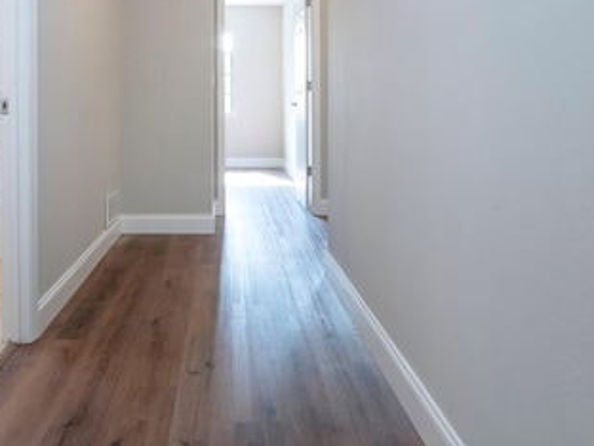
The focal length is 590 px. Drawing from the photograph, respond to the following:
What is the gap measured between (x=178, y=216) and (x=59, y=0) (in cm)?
210

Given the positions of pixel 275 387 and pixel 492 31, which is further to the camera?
pixel 275 387

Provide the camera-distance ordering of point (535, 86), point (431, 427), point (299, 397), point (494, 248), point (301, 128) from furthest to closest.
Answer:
1. point (301, 128)
2. point (299, 397)
3. point (431, 427)
4. point (494, 248)
5. point (535, 86)

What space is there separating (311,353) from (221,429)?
2.07ft

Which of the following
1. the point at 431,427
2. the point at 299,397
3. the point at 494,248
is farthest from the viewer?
the point at 299,397

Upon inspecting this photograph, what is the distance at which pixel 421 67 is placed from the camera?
163cm

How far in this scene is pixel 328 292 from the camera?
9.97 feet

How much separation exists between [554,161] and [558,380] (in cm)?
35

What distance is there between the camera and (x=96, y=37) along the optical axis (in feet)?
10.8

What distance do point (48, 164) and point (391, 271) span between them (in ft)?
4.85

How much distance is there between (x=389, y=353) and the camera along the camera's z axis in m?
2.04

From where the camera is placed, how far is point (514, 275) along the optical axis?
1151mm

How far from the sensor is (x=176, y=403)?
1.86 metres

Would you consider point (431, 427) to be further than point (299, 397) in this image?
No

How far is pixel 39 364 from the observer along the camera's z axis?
6.83 ft

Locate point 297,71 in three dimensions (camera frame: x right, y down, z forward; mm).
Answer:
(-1, -1663, 6369)

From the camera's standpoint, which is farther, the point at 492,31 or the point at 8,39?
the point at 8,39

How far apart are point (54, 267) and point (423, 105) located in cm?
177

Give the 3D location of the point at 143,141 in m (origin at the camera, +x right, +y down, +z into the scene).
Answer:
(-1.15, -0.61, 4.30)

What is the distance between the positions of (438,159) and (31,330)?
5.46 feet

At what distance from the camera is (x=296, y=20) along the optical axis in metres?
7.06

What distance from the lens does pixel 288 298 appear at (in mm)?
2937

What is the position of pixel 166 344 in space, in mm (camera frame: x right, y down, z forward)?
(-515, 466, 2323)
